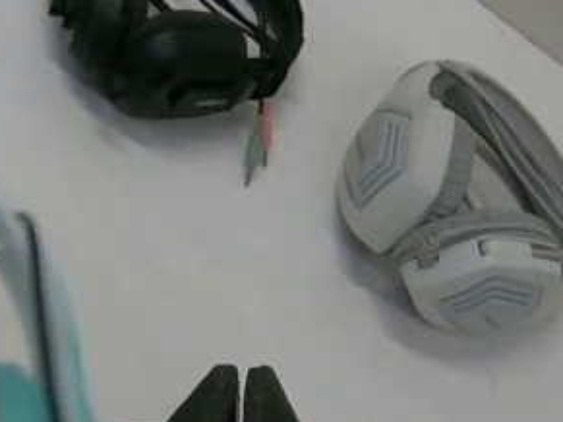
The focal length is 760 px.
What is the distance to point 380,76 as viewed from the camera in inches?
24.12

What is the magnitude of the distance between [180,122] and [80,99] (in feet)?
0.215

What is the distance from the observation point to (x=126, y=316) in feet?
1.388

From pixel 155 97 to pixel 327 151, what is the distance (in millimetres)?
144

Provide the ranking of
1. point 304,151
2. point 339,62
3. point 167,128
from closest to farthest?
1. point 167,128
2. point 304,151
3. point 339,62

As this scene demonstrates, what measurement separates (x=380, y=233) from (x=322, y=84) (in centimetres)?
16.1

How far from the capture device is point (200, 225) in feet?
1.553

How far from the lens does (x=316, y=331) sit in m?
0.471

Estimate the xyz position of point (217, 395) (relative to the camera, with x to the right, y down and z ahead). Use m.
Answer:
(-0.010, 0.030, 0.120)

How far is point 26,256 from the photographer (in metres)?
0.216

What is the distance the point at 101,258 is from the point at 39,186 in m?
0.055

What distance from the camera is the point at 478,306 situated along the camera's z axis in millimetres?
453

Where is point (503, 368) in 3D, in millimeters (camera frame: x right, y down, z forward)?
(154, 110, 521)

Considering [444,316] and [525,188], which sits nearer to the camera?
[444,316]

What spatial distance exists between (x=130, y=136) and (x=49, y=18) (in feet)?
0.319

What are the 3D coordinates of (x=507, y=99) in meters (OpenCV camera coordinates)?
(0.172, -0.084, 0.590)

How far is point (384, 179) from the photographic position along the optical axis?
1.518 ft

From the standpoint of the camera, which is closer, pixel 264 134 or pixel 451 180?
pixel 451 180

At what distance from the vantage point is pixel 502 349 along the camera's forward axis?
1.733 ft

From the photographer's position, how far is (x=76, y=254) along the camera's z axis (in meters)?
0.429

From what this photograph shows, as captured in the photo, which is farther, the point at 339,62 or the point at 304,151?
the point at 339,62

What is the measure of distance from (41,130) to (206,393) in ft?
1.221

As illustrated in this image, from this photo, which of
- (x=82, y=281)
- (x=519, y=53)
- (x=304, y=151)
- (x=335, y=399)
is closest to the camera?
(x=82, y=281)
